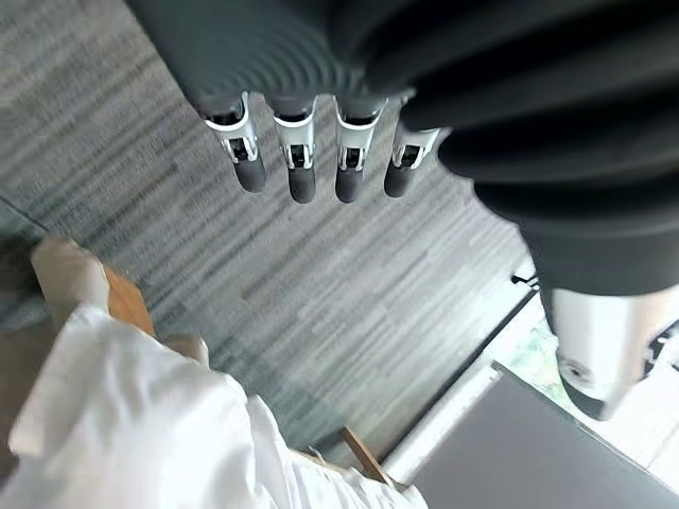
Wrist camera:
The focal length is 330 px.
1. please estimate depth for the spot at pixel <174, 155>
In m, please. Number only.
0.623
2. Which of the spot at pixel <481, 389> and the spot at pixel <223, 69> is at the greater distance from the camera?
spot at pixel <481, 389>
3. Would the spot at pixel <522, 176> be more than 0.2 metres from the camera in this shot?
no
